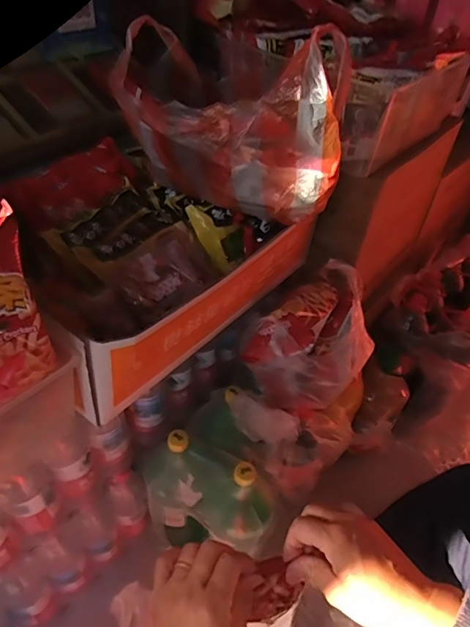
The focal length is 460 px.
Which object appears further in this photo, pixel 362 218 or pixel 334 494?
pixel 334 494

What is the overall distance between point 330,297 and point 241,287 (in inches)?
7.00

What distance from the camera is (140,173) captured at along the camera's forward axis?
2.226 feet

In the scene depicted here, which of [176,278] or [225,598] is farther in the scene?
[176,278]

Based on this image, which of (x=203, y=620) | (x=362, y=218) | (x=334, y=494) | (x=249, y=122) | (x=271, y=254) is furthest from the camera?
(x=334, y=494)

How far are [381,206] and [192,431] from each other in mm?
688

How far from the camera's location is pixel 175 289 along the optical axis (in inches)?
22.45

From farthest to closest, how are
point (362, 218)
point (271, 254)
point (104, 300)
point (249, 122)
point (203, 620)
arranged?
point (362, 218), point (271, 254), point (104, 300), point (249, 122), point (203, 620)

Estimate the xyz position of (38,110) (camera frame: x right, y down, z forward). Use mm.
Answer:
(-286, -295, 669)

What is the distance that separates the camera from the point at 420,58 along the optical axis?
633 mm

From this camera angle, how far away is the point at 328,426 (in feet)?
2.46

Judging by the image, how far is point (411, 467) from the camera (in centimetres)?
96.6

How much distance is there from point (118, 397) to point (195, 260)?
0.23 m

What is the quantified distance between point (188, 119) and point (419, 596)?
0.49 meters

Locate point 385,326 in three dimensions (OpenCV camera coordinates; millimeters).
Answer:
(314, 27, 959)

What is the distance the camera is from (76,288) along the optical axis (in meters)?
0.61

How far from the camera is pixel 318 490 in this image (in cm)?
87.3

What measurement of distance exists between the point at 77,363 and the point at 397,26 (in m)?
0.66

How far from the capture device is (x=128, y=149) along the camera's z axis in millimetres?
735

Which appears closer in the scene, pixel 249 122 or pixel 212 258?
pixel 249 122

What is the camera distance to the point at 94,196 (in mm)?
638

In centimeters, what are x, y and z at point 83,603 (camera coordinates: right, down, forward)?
(-25.8, 49.3, 78.1)

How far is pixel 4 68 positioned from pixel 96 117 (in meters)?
0.14
